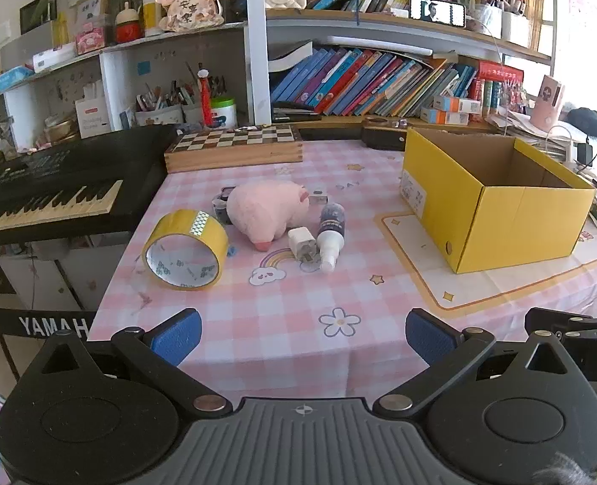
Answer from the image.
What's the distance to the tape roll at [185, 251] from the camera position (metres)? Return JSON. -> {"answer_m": 0.391}
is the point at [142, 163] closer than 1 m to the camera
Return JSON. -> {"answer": true}
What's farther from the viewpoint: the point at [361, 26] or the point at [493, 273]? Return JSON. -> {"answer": "point at [361, 26]"}
